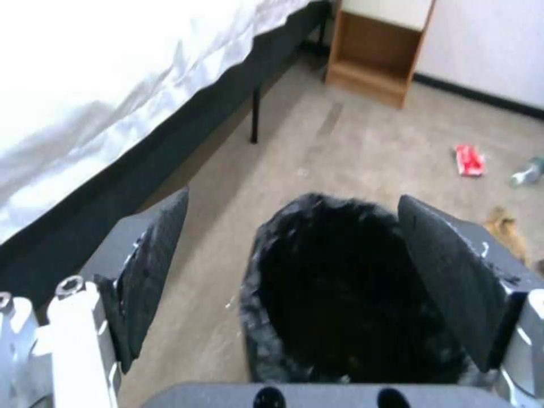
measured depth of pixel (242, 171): 35.6 inches
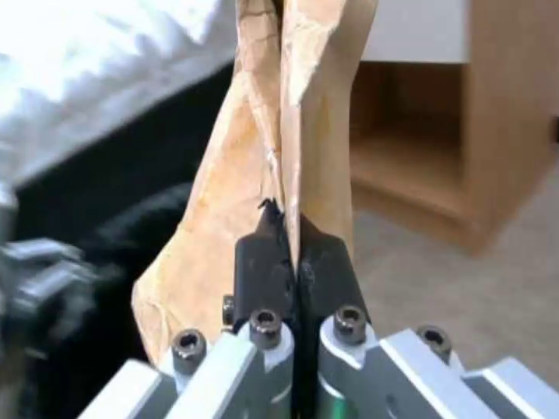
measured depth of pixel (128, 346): 13.2 inches
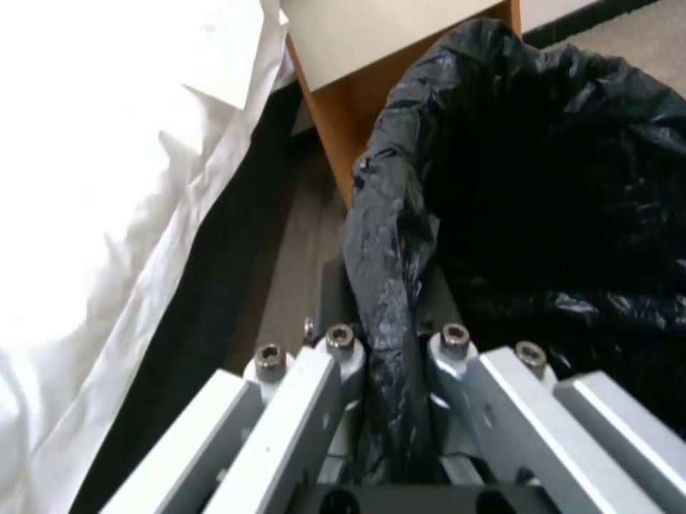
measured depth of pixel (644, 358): 7.8 inches
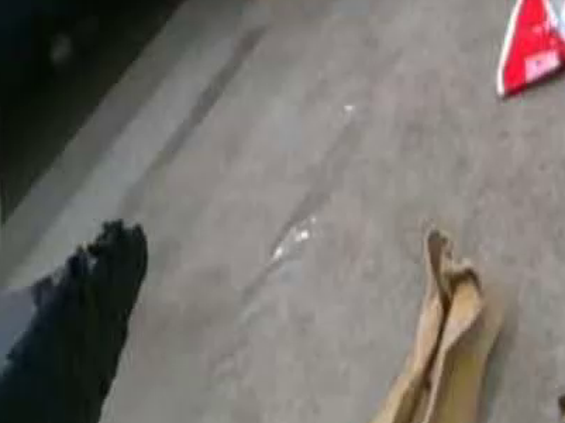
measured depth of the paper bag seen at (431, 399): 17.9 inches
